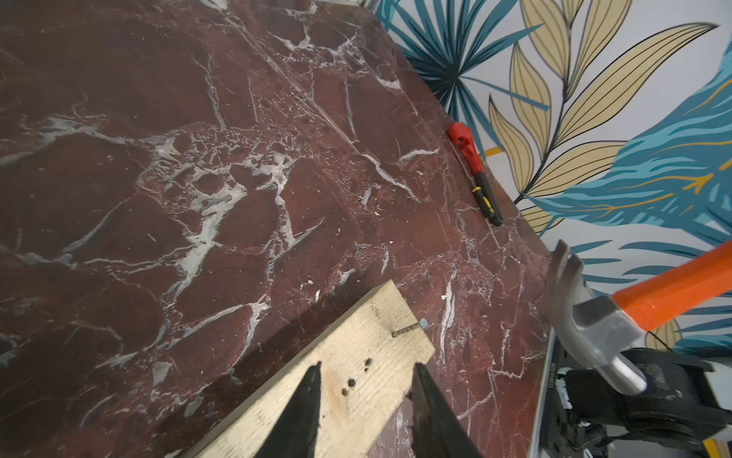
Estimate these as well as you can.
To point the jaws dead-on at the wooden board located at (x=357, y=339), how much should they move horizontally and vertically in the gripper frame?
0.3 inches left, 3.5 inches down.
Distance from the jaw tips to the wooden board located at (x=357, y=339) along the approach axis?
About 3.7 inches.
